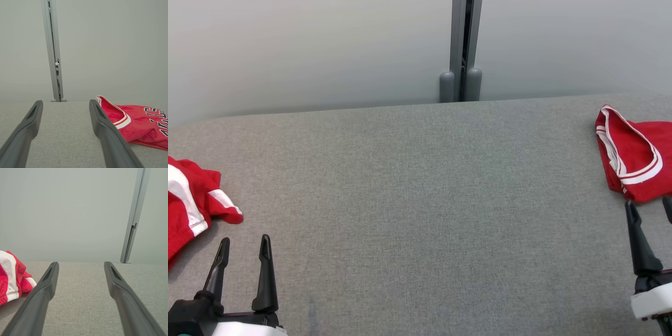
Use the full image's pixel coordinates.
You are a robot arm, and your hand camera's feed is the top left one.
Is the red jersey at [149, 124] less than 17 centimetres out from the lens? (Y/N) N.
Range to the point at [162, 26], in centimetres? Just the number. 64.9
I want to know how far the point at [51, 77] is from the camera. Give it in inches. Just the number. 28.1
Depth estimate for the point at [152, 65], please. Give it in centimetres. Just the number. 72.4
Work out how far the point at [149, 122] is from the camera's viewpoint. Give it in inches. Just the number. 12.8
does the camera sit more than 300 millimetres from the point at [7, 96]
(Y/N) Y.
